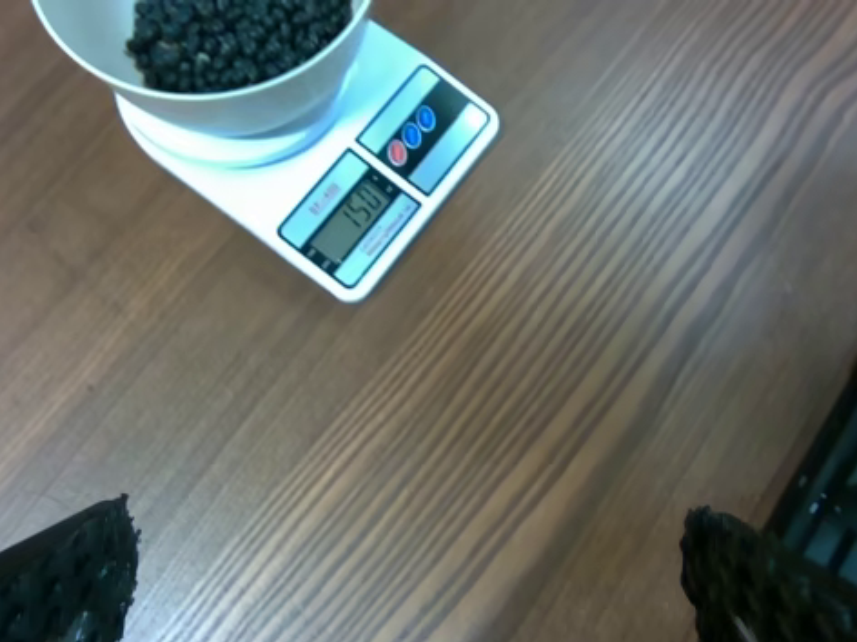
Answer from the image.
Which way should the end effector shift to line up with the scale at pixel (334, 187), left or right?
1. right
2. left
2. left
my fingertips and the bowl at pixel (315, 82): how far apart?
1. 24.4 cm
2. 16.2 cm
1. 24.4 cm
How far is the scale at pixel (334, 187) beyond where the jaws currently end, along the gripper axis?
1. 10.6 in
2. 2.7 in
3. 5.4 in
1. 10.6 in
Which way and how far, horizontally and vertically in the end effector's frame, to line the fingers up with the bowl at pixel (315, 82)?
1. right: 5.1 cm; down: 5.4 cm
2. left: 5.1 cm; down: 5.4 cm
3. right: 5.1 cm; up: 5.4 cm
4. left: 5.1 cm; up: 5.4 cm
4. left: 5.1 cm; up: 5.4 cm
